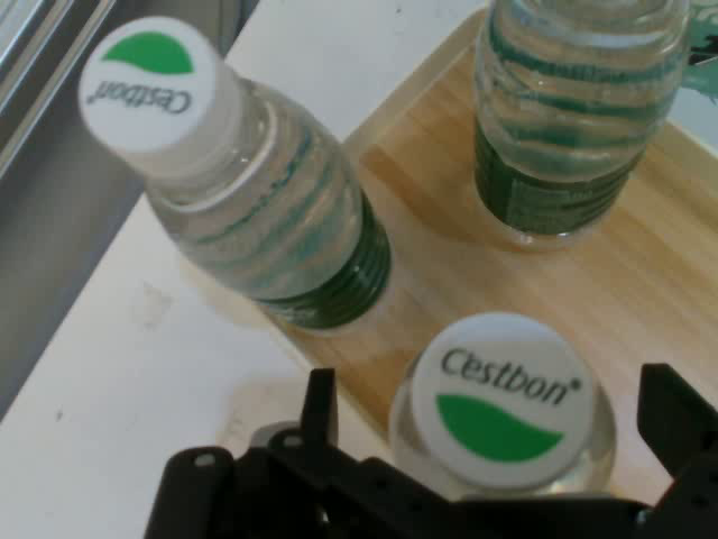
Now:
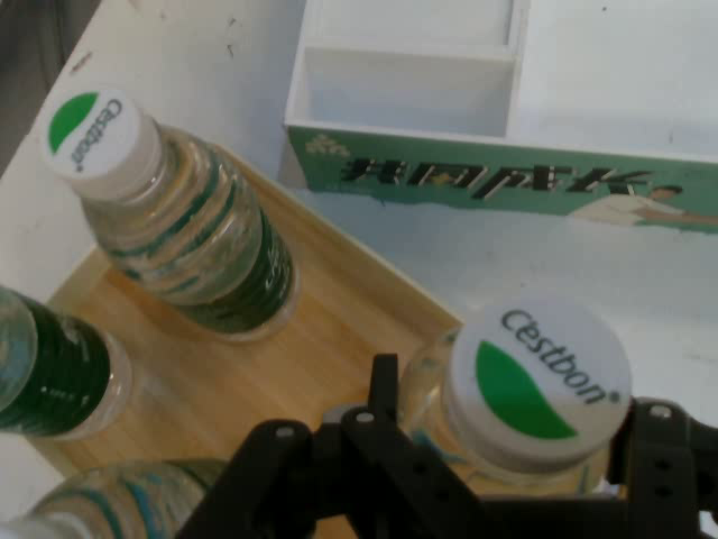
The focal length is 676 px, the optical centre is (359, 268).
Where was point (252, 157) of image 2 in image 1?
hidden
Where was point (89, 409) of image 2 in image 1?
[368, 301]
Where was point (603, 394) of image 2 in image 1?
moved
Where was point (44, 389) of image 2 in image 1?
[352, 266]
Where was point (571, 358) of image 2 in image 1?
moved
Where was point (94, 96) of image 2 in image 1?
out of view
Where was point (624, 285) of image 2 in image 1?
out of view
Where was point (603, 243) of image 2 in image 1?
out of view
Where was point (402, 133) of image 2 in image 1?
out of view
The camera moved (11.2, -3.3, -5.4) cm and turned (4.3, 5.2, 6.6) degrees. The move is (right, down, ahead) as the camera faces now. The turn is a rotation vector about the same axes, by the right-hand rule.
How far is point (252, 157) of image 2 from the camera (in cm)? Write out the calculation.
Same point in image 1: hidden, so can't triangulate
Estimated depth ≈ 40.8 cm
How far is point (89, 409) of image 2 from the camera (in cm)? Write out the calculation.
Same point in image 1: (368, 301)
Lens distortion: small
Without the rotation = (368, 301) rotated by (-4.3, -5.2, -6.6) degrees = (313, 354)
Shift in x = 313 - 89 = 224 px
Pixels from centre = 313 - 359 = -46 px
Depth = (focal length · move right - pixels from centre · move ahead) / shift = (676 · 11.2 - (-46) · (-5.4)) / 224 = (7571.2 - 248.4) / 224 = 7322.8 / 224 = 32.7 cm
